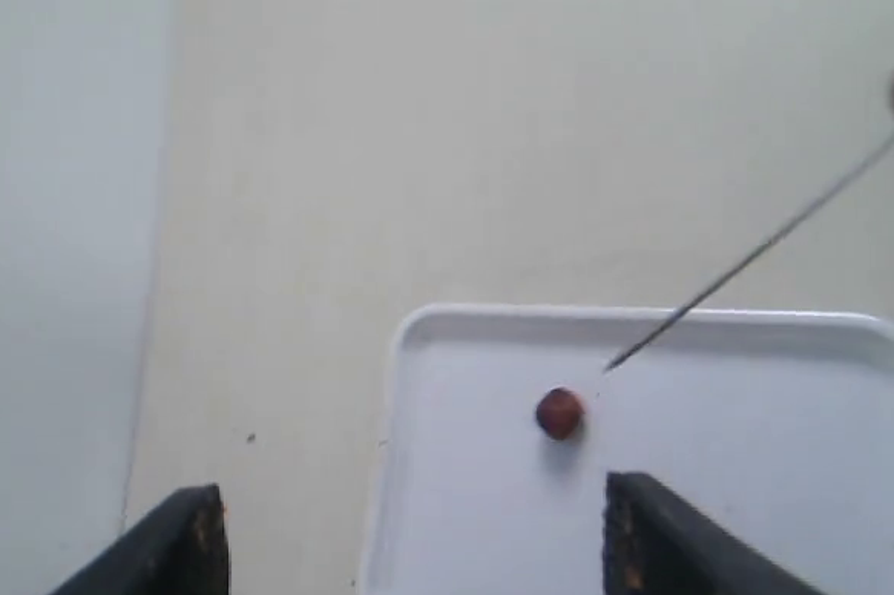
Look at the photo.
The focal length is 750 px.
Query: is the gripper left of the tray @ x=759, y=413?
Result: yes
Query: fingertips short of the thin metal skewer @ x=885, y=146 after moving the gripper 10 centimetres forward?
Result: yes
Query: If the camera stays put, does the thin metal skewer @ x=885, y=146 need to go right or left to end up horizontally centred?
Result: left
